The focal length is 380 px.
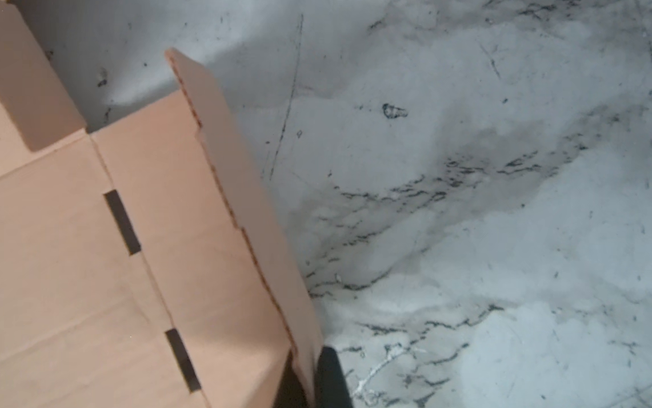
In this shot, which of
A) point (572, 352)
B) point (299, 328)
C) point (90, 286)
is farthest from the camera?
point (572, 352)

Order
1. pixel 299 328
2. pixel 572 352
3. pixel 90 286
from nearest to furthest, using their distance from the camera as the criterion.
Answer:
1. pixel 299 328
2. pixel 90 286
3. pixel 572 352

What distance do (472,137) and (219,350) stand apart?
0.108m

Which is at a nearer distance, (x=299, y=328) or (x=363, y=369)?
(x=299, y=328)

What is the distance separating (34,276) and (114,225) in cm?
2.9

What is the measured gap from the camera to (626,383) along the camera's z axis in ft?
0.484

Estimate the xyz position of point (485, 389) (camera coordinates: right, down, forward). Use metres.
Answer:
(0.056, 0.059, 0.144)

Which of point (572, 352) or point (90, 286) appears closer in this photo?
point (90, 286)

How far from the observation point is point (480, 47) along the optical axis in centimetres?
13.1

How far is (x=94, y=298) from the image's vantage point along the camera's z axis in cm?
12.5

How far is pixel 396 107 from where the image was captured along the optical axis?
13.1 centimetres

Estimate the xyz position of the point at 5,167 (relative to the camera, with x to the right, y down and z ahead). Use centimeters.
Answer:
(-10.0, -1.1, 11.8)

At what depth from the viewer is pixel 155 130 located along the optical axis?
119 mm

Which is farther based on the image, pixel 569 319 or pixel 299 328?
pixel 569 319

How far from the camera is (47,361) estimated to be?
0.128 m

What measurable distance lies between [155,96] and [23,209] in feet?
0.170

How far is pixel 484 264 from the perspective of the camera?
0.139 m

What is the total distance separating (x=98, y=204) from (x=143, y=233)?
0.016 m

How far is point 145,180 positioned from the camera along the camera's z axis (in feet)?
0.394

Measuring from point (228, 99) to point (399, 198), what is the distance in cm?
6.7

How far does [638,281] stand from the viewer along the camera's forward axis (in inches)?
5.65

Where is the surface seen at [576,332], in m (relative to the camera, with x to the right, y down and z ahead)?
(0.089, 0.041, 0.144)
